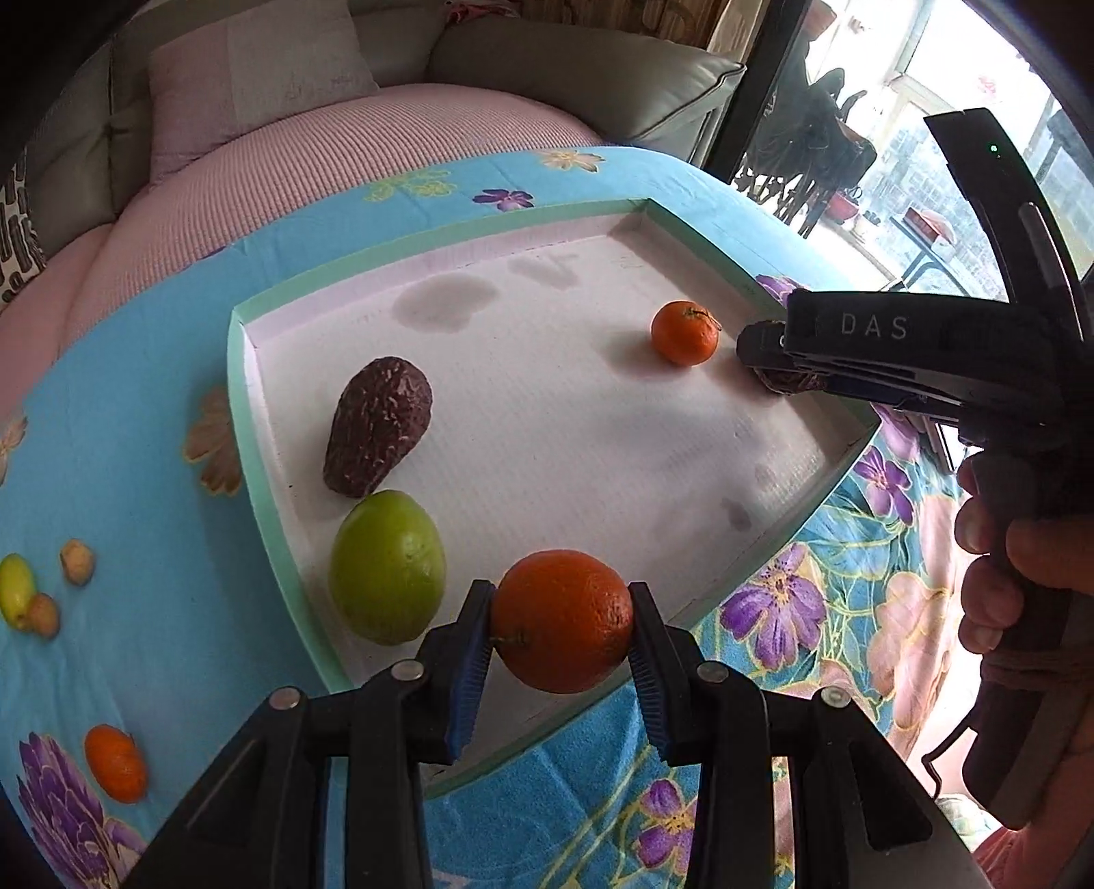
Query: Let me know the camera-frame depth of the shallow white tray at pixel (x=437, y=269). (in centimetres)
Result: Close to 22.1 cm.
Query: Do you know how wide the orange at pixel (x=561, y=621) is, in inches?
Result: I'd say 1.4 in.
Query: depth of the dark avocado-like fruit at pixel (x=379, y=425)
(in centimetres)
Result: Depth: 14.1 cm.
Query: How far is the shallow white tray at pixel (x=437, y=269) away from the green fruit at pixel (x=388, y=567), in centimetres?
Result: About 18.7 cm.
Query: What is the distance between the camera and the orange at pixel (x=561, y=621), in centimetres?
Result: Around 9.6 cm.
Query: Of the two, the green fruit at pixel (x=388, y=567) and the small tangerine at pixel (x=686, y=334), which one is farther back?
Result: The small tangerine is further.
